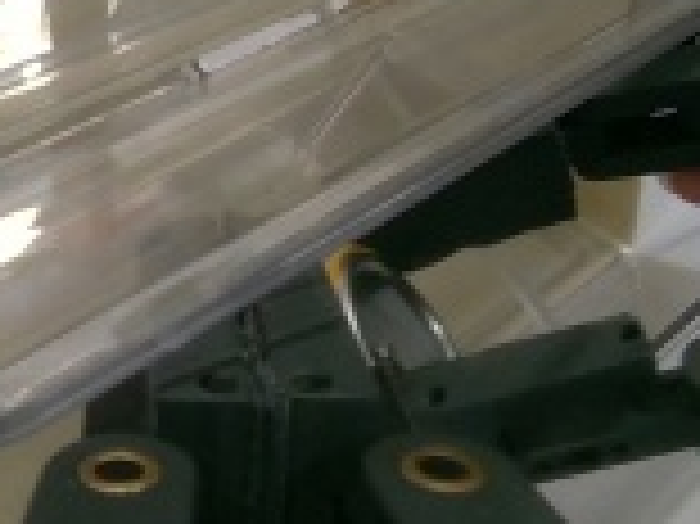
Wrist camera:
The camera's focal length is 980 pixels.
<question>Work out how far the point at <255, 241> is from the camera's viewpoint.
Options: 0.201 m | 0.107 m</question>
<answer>0.107 m</answer>
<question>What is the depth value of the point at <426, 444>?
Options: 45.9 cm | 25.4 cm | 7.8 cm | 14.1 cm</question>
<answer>7.8 cm</answer>
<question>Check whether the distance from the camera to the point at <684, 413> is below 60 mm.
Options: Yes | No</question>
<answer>No</answer>
